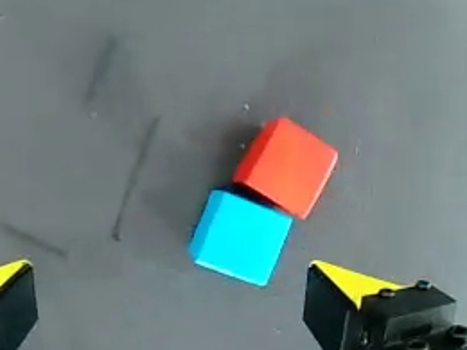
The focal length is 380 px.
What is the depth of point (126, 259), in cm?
16.5
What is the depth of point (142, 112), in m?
0.172
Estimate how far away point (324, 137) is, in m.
0.175
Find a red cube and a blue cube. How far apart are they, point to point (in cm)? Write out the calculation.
Red cube: pixel (286, 166), depth ≈ 14.4 cm
Blue cube: pixel (237, 241), depth ≈ 13.8 cm
Offset across the image ≈ 3.4 cm
Depth offset = 14.4 - 13.8 = 0.6 cm
Straight-line distance = sqrt(offset across the image^2 + depth offset^2) = sqrt(3.4^2 + 0.6^2) = 3.5 cm
